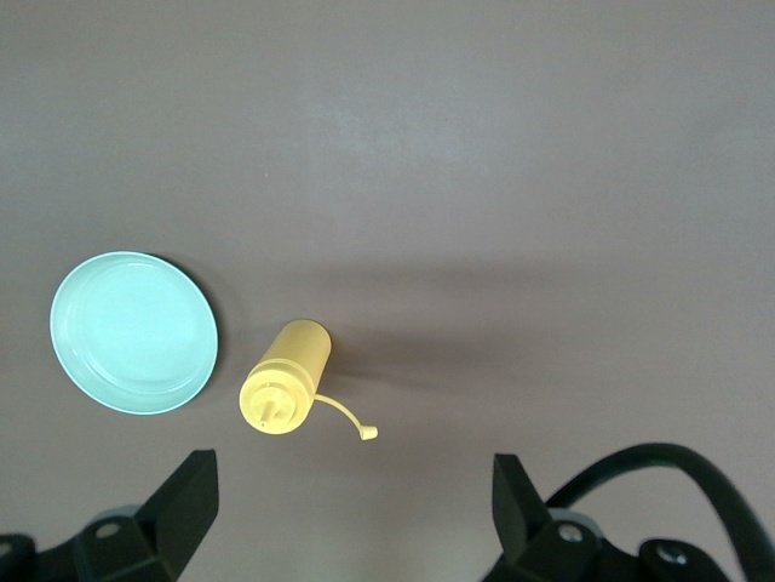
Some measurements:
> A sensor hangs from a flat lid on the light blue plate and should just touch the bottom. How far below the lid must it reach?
1.8 cm
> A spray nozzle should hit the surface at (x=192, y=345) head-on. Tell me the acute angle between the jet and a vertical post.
11°
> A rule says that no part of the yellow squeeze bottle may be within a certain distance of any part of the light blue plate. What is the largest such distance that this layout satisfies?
8.8 cm
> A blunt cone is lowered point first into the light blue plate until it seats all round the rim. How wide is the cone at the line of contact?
18.3 cm
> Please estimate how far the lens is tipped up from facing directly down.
12°
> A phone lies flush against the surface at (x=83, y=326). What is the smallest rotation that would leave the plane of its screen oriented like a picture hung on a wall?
74°
